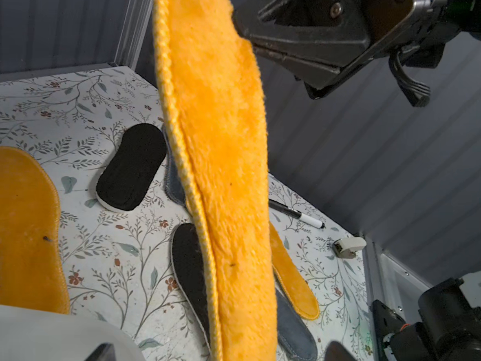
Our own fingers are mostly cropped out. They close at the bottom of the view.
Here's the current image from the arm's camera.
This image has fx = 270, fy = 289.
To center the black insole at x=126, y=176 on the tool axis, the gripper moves 14 centimeters left and 7 centimeters down.
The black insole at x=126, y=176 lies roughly 36 centimeters from the fingertips.
